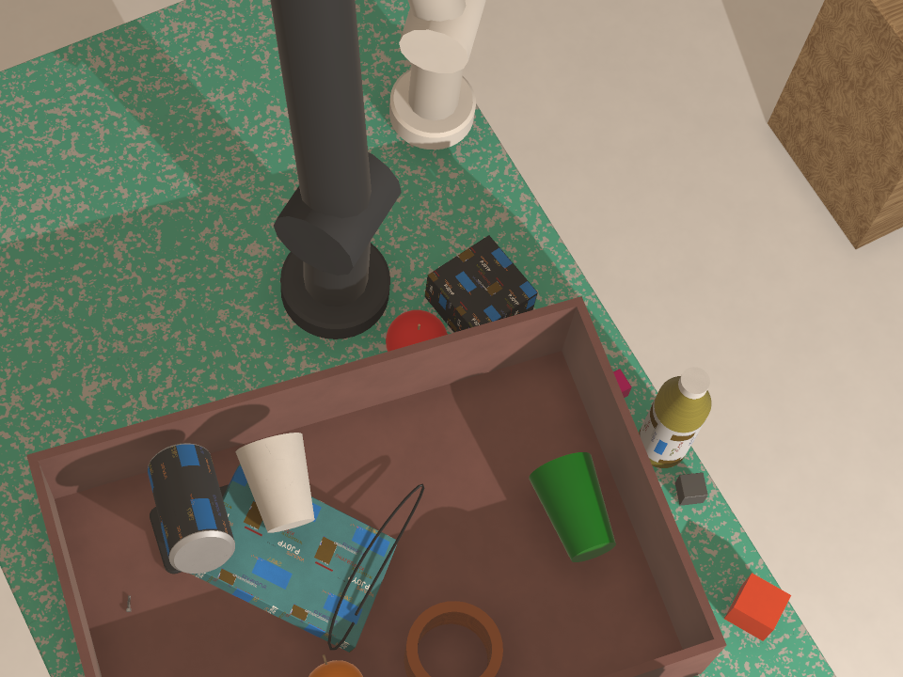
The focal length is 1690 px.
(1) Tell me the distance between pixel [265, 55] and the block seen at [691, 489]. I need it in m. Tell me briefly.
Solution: Roughly 0.74 meters in a straight line.
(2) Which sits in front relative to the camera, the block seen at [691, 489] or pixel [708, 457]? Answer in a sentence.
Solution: The closer one is the block seen at [691, 489].
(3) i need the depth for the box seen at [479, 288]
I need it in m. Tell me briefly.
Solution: Close to 1.88 meters.
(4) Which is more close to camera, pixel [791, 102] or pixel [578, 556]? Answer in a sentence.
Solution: Pixel [578, 556] is in front.
